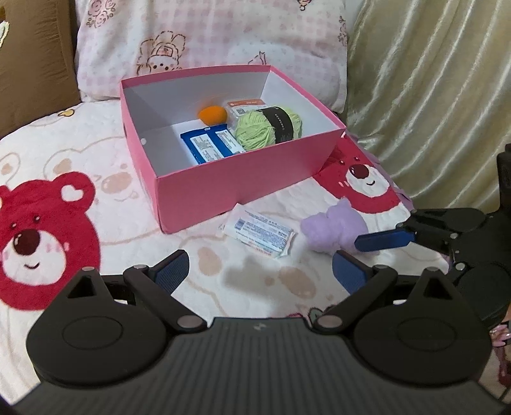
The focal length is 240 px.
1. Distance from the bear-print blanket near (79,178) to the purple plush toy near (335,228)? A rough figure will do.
Estimated: 37 cm.
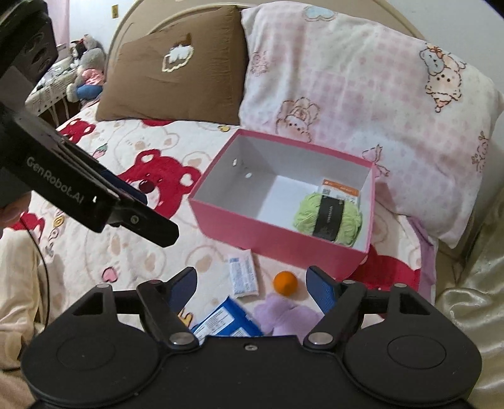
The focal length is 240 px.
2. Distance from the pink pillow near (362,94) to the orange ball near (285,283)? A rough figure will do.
Estimated: 39 cm.
